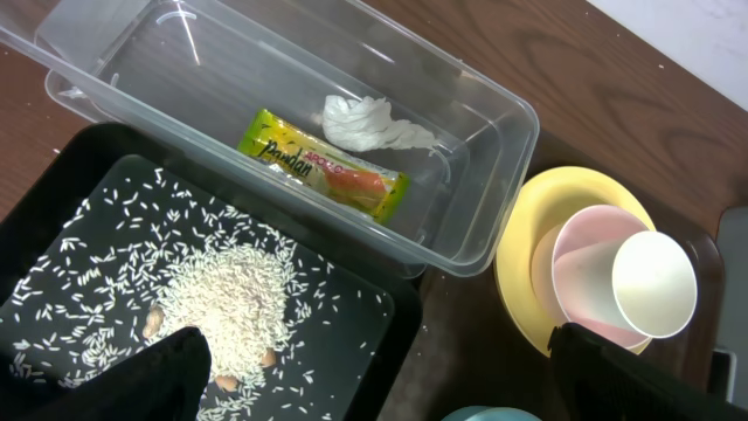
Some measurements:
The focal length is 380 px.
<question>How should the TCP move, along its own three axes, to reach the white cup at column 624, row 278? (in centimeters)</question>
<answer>18 centimeters to the right / 9 centimeters down / 15 centimeters forward</answer>
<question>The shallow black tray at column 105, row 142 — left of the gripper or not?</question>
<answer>yes</answer>
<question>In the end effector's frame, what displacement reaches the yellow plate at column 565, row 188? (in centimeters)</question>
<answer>18 centimeters to the right / 7 centimeters down / 27 centimeters forward</answer>
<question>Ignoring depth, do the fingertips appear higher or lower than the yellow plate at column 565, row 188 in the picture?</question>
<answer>lower</answer>
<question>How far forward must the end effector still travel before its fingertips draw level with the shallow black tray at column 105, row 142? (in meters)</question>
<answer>approximately 0.20 meters</answer>
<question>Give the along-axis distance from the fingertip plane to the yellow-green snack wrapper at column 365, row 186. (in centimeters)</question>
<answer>approximately 22 centimeters</answer>
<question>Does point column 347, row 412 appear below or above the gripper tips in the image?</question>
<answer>below</answer>
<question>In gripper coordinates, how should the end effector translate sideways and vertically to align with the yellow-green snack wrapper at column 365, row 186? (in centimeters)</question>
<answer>1 centimeter to the left; 5 centimeters down</answer>
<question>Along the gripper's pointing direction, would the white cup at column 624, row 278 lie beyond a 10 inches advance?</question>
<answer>no</answer>
